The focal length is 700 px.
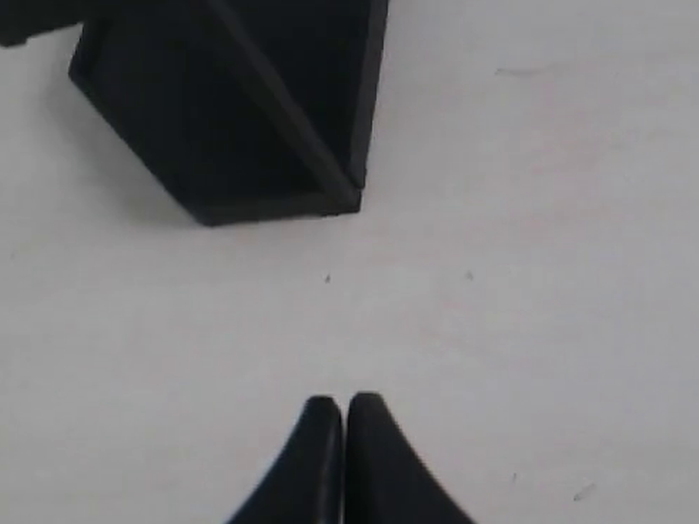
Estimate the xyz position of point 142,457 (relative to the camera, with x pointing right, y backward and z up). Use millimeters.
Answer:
(-109, -373, -104)

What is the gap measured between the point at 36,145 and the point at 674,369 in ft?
1.534

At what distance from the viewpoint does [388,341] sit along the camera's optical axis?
346 mm

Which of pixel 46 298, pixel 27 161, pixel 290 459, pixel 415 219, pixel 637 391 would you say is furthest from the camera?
pixel 27 161

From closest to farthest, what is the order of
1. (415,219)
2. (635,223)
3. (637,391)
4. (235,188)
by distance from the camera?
1. (637,391)
2. (635,223)
3. (415,219)
4. (235,188)

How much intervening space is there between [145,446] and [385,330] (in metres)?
0.145

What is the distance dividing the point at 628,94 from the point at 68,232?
359 millimetres

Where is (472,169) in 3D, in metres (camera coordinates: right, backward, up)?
(0.065, -0.369, 0.049)

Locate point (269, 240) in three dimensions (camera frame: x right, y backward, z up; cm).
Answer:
(-4.6, -40.5, 1.2)

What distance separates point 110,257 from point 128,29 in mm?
185

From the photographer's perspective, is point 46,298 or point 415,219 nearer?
point 415,219

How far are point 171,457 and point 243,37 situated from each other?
0.217 m

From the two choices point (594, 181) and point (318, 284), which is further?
point (318, 284)

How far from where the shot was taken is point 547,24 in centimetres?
38.8

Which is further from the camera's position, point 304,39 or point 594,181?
point 304,39

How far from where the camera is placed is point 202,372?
0.382m

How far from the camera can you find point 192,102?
45.8cm

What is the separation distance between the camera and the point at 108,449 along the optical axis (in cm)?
38.4

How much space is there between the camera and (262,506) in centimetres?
8.1

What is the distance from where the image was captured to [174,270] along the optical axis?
0.425m

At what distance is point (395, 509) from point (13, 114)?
0.581 meters

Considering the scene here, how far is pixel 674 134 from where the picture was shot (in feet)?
1.089

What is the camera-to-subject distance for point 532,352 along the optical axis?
1.032 feet
